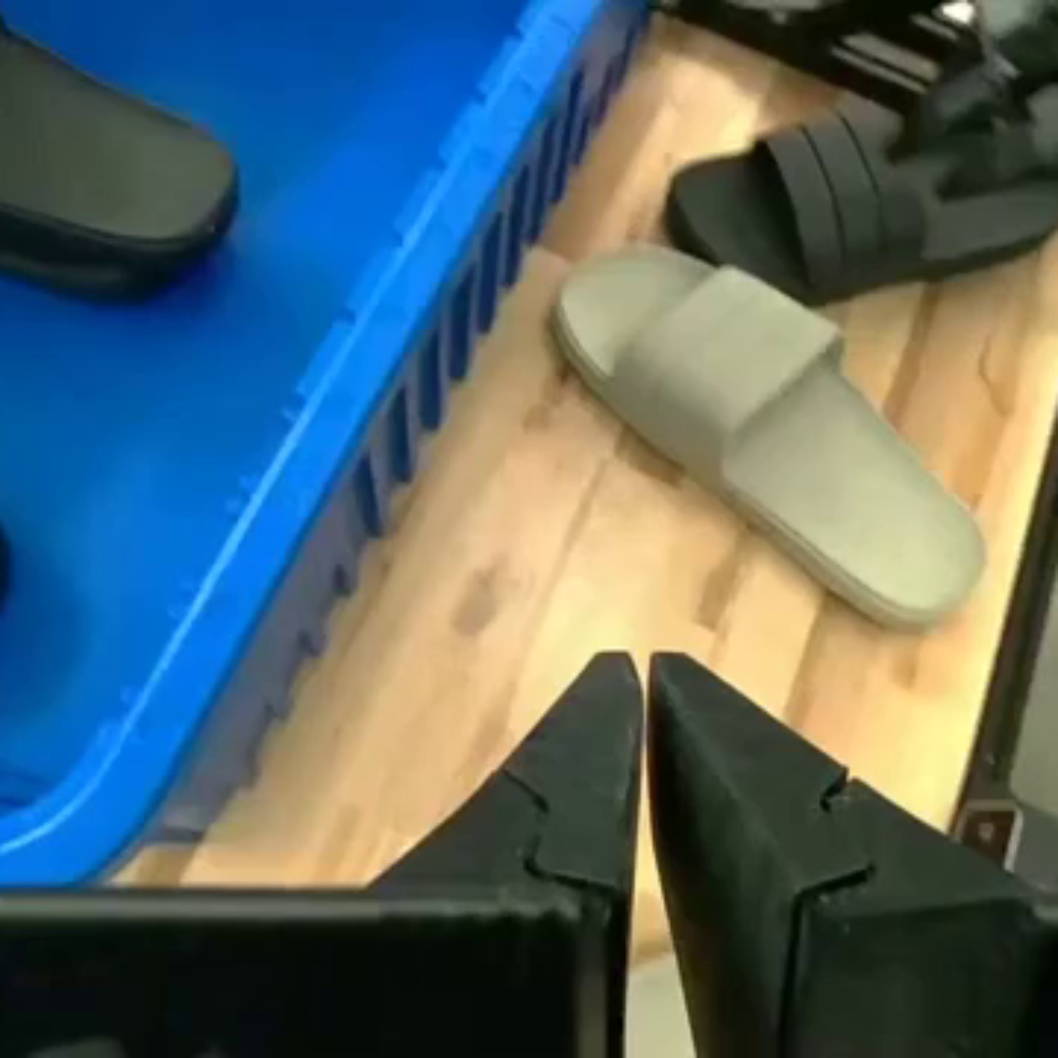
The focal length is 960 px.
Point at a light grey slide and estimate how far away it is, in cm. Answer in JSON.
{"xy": [706, 357], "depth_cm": 45.4}
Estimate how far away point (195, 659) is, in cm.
24.8
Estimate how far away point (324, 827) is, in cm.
41.7
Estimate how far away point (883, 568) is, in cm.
46.4
